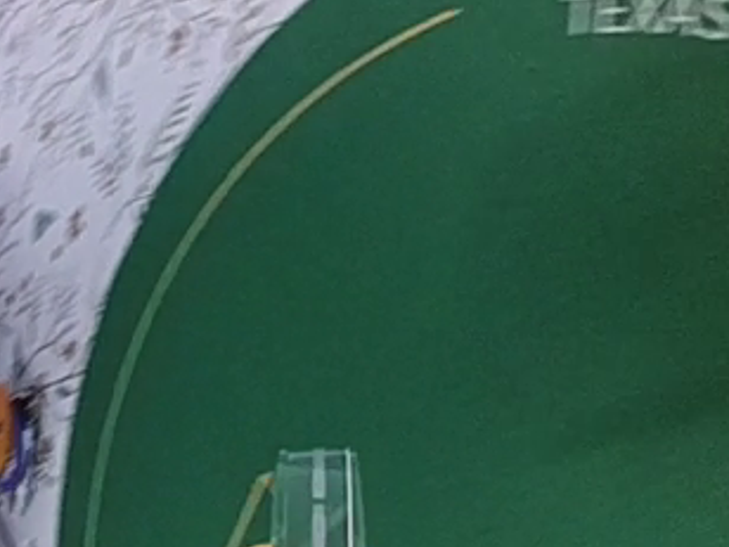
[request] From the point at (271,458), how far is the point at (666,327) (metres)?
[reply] Looks like 0.13 metres.
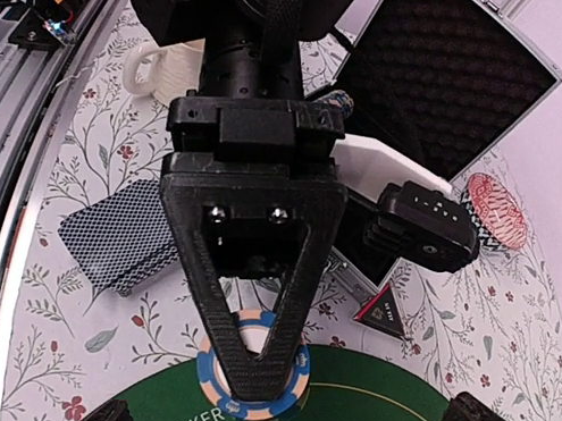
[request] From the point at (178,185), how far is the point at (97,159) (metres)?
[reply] Looks like 0.26 metres.
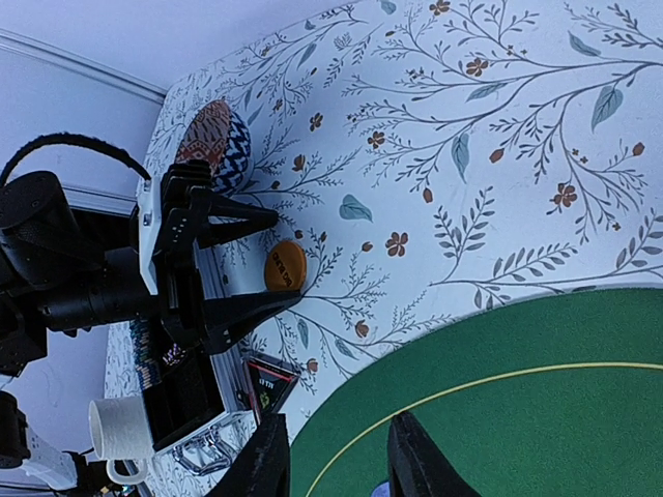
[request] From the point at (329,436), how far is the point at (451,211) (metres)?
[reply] Looks like 0.17 metres.
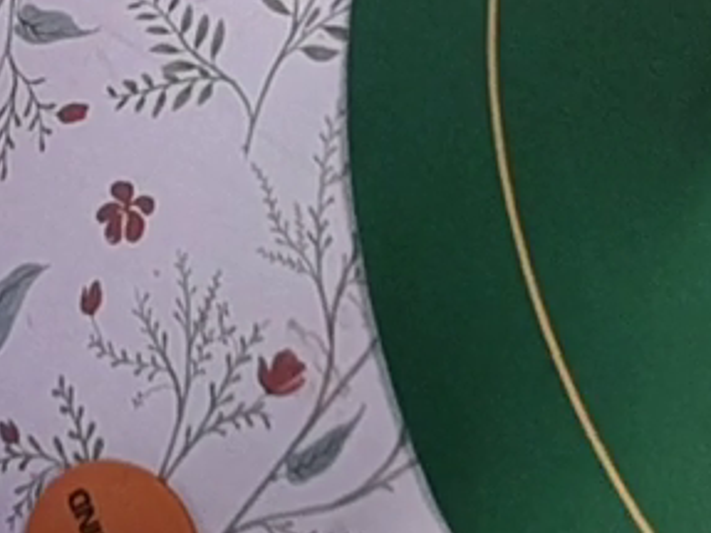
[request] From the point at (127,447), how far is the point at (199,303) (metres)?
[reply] Looks like 0.04 metres.
